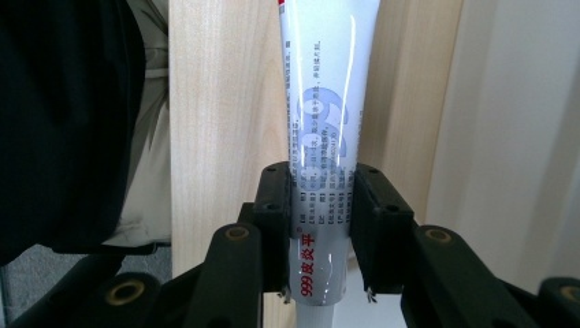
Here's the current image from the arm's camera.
**Work out how far the surface at x=248, y=52 is from the camera's viewpoint.**
194 millimetres

**The white tube at pixel x=321, y=137 vs the surface at x=223, y=53, which is nearer the lens?**
the white tube at pixel x=321, y=137

**Quick sanity check: the surface at x=479, y=86 more than 70 millimetres out from the camera?**
yep

**Which is farther away in this picture, the surface at x=252, y=36 or the surface at x=61, y=255?**
the surface at x=61, y=255

**how far away is the surface at x=97, y=63 from the camera in this shot**
245 millimetres

**How far away from the viewer does the surface at x=69, y=32 sit?**
225 millimetres

**What's the as-the-crow-flies distance from the white tube at pixel x=321, y=137 to the surface at x=223, y=53?**
136 millimetres

